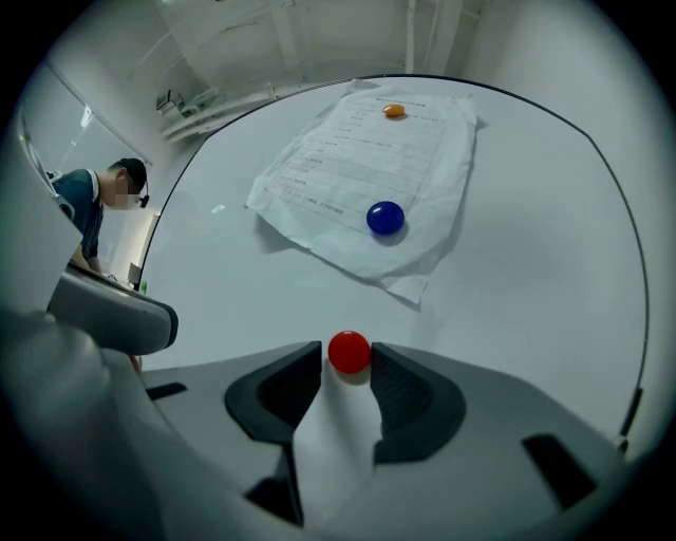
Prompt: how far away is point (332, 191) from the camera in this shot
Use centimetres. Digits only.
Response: 14.5

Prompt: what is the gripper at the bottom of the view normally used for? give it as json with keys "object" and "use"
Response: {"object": "gripper", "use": "grasping and moving things"}

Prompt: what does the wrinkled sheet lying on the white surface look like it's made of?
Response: it looks like it's made of thin white paper.

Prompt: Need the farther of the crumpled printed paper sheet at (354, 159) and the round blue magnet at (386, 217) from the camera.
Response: crumpled printed paper sheet

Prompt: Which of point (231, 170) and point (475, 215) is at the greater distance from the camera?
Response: point (231, 170)

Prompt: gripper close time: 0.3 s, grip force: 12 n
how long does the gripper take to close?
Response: the gripper takes 0.3 s to close.

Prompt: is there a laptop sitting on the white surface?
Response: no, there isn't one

